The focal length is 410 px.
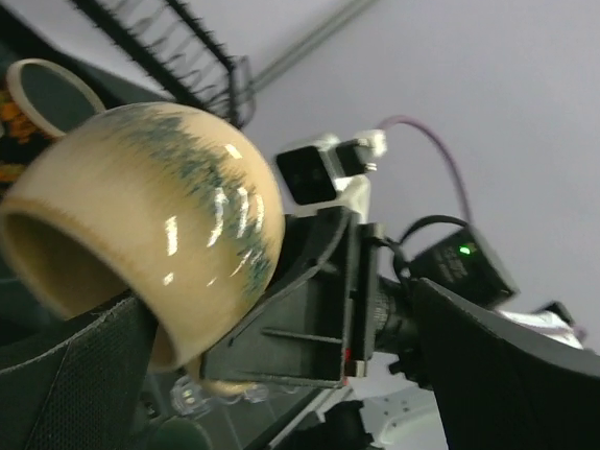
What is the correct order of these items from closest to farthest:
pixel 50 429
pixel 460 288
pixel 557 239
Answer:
pixel 50 429 → pixel 460 288 → pixel 557 239

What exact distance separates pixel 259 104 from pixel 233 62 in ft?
1.479

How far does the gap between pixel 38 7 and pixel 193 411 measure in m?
0.631

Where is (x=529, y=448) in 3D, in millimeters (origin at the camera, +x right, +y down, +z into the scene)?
(42, 41, 74)

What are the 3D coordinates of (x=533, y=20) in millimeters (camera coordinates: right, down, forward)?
(454, -397, 800)

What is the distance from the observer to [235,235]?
142mm

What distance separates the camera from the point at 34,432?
70 mm

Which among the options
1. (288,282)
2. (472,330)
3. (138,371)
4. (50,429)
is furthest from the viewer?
(288,282)

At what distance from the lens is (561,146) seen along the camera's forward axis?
78.1 centimetres

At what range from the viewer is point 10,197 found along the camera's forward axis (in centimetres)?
12.6

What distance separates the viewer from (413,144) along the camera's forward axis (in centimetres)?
88.6

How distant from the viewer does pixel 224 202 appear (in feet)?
0.457

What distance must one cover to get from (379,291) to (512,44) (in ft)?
2.521

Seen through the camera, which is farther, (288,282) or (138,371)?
(288,282)

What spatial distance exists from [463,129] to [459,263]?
2.166ft

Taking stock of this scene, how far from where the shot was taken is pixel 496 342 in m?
0.086

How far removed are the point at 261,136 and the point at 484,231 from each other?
0.562m

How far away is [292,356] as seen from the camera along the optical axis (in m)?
0.204

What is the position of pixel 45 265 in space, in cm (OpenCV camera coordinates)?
(-10.0, 1.6, 15.8)

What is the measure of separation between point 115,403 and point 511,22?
3.153 feet

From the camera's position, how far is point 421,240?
87.2 centimetres

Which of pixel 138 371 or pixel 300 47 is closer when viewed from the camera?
pixel 138 371
